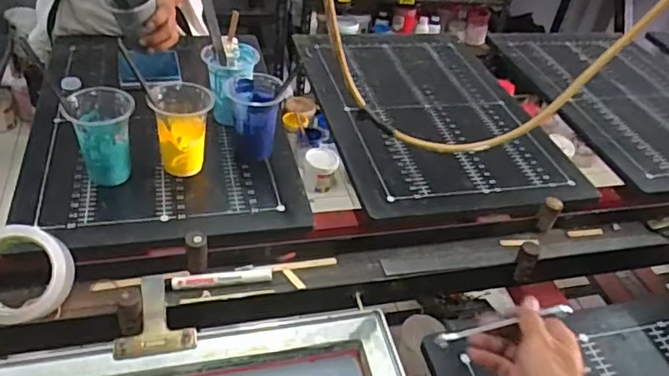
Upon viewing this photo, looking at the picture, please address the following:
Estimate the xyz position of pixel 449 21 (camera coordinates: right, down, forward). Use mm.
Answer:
(559, -811, 2713)

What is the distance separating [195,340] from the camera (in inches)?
23.30

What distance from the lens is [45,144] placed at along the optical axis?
0.861 metres

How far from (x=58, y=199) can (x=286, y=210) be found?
1.046 ft

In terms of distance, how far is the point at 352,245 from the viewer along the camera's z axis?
2.497 ft

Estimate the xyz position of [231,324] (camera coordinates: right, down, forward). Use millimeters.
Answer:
(-112, 149, 610)

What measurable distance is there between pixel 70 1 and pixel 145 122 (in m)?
0.418

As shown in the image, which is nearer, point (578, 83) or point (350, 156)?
point (578, 83)

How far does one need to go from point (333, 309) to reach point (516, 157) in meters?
0.504

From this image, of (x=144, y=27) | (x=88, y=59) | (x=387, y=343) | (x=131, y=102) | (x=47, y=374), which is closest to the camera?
(x=47, y=374)

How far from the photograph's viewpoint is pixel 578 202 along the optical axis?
0.902 metres

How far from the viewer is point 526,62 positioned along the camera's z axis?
130.3cm

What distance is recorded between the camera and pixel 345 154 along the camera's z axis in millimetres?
943

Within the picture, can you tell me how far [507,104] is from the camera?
1146 millimetres

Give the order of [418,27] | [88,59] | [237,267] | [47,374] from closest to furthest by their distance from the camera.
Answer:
1. [47,374]
2. [237,267]
3. [88,59]
4. [418,27]

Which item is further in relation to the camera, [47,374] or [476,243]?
[476,243]

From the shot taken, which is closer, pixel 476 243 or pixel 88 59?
pixel 476 243

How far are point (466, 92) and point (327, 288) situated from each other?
65.5 cm

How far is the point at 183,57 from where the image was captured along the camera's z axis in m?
1.159

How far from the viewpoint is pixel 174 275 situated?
26.48 inches

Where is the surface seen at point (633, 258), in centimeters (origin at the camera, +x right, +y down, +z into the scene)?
(45.8, 10.7, 85.4)

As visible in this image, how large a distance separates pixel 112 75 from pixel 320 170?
50.31 inches

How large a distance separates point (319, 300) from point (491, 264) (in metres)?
0.250
